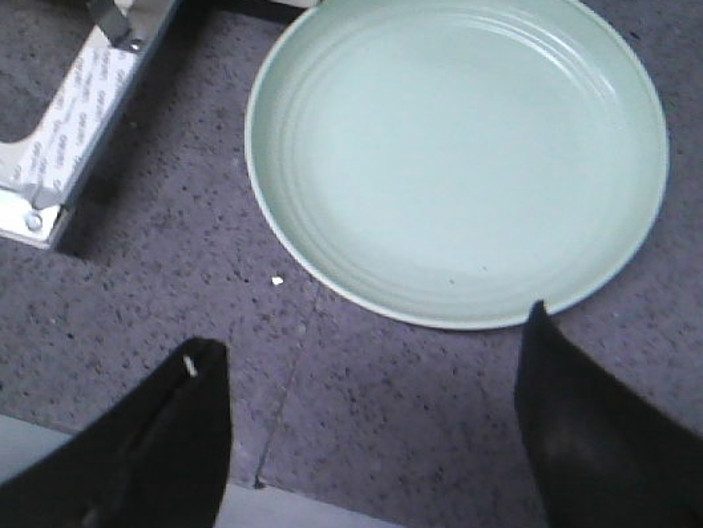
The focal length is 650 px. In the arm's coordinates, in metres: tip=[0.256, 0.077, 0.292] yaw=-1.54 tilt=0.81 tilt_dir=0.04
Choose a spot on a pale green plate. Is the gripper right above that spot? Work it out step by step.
Pale green plate: at (456, 134)
Where the gripper would land: (377, 464)
Offset right in the picture ≈ 0.045 m
Offset up in the picture ≈ 0.157 m
Picture right, in the arm's axes = (cos(yaw), sin(yaw)) = (cos(-1.54), sin(-1.54)) = (0.031, -1.000)
Picture up, in the arm's axes = (-sin(yaw), cos(yaw)) = (1.000, 0.031)
Move = offset right × picture right + offset up × picture up = 0.045 × (0.031, -1.000) + 0.157 × (1.000, 0.031) = (0.158, -0.040) m
Goal = tip + move = (0.256, 0.077) + (0.158, -0.040) = (0.414, 0.037) m
Length of the move = √(0.158² + (-0.040)²) = 0.163 m
Lined up (within 0.02 m)? 0.163 ≥ 0.02, so no
